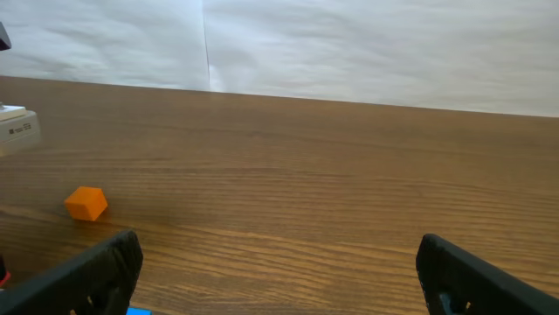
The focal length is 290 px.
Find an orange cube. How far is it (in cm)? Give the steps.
Pixel: (86, 203)
Endpoints: (73, 217), (101, 189)
Size in the image = sqrt((101 - 73)^2 + (217 - 189)^2) = 40 px
Physical size: about 4.3 cm
Depth = focal length * physical size / size in the image = 290 * 4.3 / 40 = 31.2 cm
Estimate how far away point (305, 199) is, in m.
0.361
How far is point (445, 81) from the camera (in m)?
0.573
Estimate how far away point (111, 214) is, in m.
0.329
